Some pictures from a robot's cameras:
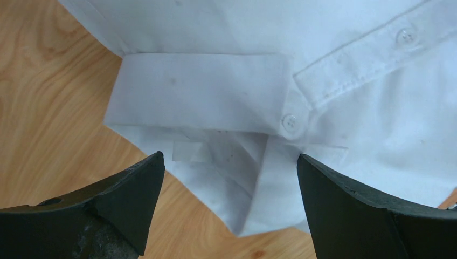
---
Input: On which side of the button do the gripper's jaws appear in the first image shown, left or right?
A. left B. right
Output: A.
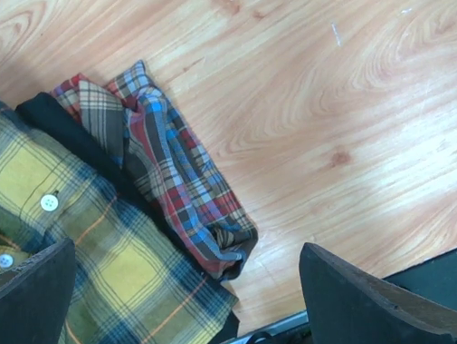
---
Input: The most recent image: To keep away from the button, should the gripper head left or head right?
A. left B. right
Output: B.
